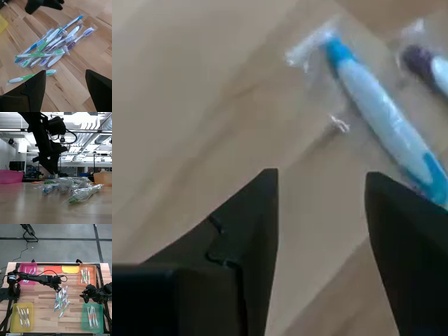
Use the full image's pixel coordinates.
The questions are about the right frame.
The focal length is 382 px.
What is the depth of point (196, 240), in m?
0.066
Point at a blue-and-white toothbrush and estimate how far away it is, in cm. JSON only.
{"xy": [386, 125], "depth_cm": 16.3}
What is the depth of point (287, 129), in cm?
16.3
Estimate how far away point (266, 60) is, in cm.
16.4
